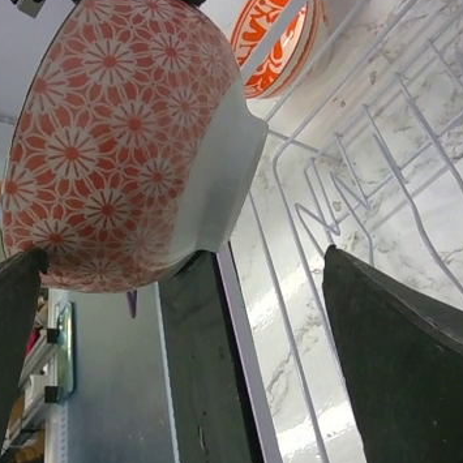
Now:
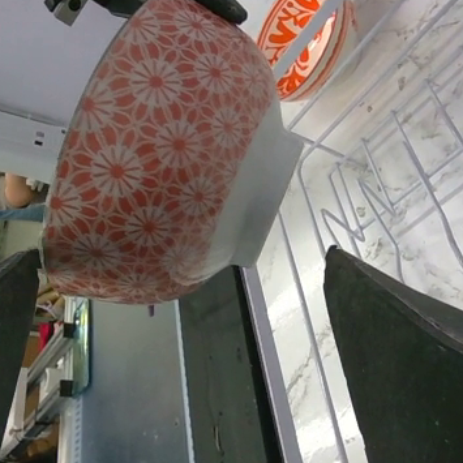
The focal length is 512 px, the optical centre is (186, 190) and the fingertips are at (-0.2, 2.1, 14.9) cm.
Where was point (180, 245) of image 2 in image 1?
[141, 228]
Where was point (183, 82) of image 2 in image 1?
[137, 62]
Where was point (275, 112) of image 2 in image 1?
[237, 93]
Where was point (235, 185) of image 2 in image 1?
[195, 166]
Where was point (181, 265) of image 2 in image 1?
[144, 249]
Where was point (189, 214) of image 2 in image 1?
[149, 196]
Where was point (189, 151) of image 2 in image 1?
[146, 131]
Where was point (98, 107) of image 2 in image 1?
[51, 88]
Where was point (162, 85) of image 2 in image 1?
[116, 64]
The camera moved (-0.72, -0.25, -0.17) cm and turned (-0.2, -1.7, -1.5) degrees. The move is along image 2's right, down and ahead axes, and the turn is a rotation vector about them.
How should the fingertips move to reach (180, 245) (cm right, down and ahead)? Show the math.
In image 1: (141, 228)
Lens distortion: small
With the camera's turn undone = (141, 228) rotated by (0.2, 1.7, 1.5) degrees = (155, 225)
Parallax in x = 155 - 180 = -25 px
Pixels from centre = 155 - 186 = -31 px
Depth = (focal length * move right - pixels from centre * move ahead) / parallax = (512 * (-0.72) - (-31) * (-0.17)) / (-25) = (-368.64 - 5.27) / (-25) = -373.91 / (-25) = 15.0 cm
Right of the camera = (x - centre x) * depth / focal length = (180 - 186) * 15.0 / 512 = -0.2 cm
Down from the camera = (y - centre y) * depth / focal length = (245 - 190) * 15.0 / 512 = 1.6 cm
From the fingertips = (right, down, depth) - fingertips = (-0.2, 1.6, 15.0) - (-0.2, 2.1, 14.9) = (0.0, -0.5, 0.1) cm
Between the fingers? yes
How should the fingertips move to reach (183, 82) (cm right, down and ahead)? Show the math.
In image 1: (137, 62)
Lens distortion: small
With the camera's turn undone = (137, 62) rotated by (0.2, 1.7, 1.5) degrees = (156, 59)
Parallax in x = 156 - 183 = -27 px
Pixels from centre = 156 - 186 = -30 px
Depth = (focal length * move right - pixels from centre * move ahead) / parallax = (512 * (-0.72) - (-30) * (-0.17)) / (-27) = (-368.64 - 5.1) / (-27) = -373.74 / (-27) = 13.8 cm
Right of the camera = (x - centre x) * depth / focal length = (183 - 186) * 13.8 / 512 = -0.1 cm
Down from the camera = (y - centre y) * depth / focal length = (82 - 190) * 13.8 / 512 = -2.9 cm
From the fingertips = (right, down, depth) - fingertips = (-0.1, -2.9, 13.8) - (-0.2, 2.1, 14.9) = (0.1, -5.0, -1.1) cm
Between the fingers? no
